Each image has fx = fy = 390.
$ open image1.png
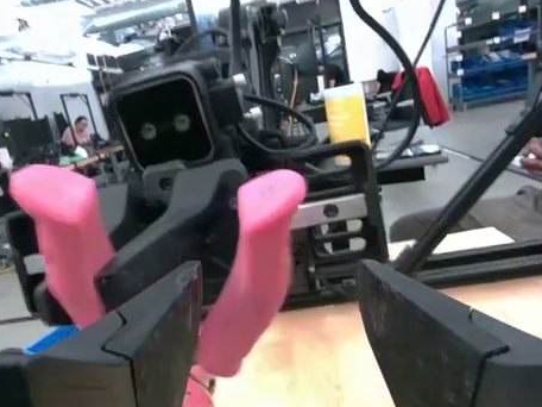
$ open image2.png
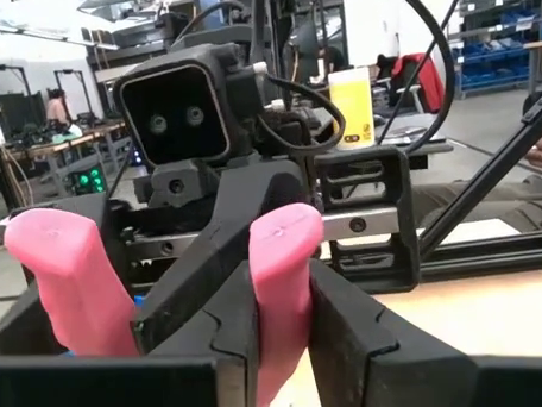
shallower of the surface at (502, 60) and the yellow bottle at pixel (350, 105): the yellow bottle at pixel (350, 105)
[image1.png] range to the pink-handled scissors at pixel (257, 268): 96 mm
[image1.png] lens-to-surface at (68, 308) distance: 97 mm
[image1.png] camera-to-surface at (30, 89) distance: 4688 mm
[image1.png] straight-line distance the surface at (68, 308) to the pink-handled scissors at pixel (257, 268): 51 mm
